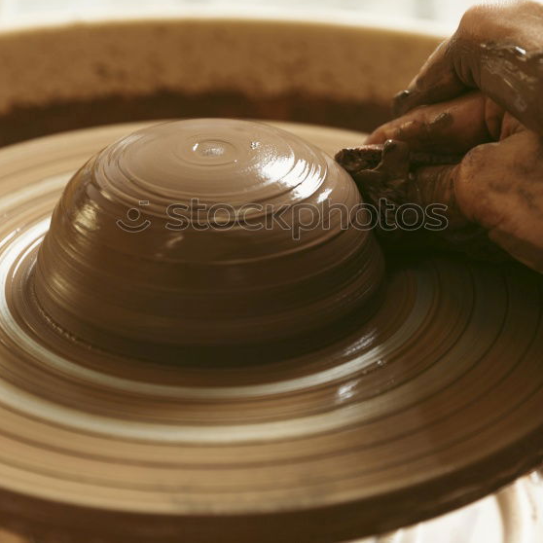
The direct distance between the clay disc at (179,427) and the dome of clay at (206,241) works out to 70 millimeters.
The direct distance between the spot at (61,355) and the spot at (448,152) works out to 182 millimeters.
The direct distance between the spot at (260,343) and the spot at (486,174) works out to 110 millimeters.
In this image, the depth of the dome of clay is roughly 556 millimeters.
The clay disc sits 533 millimeters from the camera.
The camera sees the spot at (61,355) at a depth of 566 millimeters.
